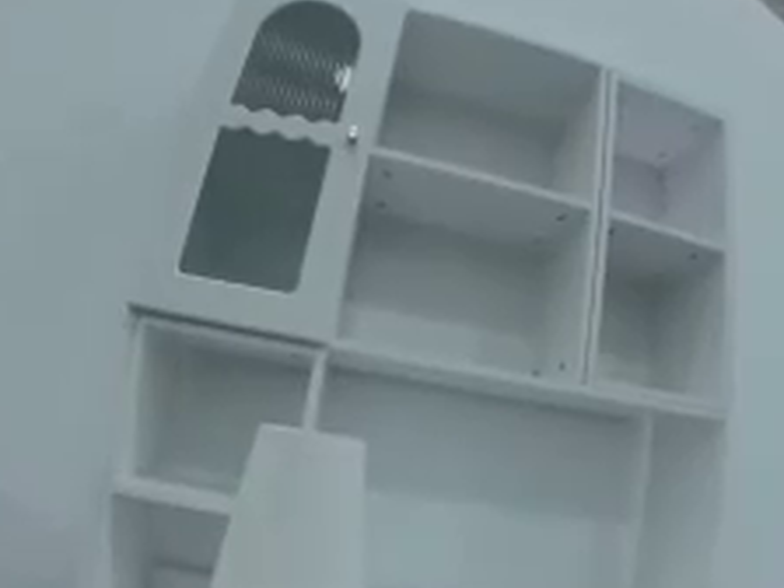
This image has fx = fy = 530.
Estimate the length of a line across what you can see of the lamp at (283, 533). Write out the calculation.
True size ~ 13.0 cm
Edge pixels: (225, 533), (362, 533)
Apparent size = 362 - 225 = 137 px
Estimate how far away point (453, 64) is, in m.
0.993
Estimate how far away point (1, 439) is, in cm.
81.6
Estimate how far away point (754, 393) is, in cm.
119.0
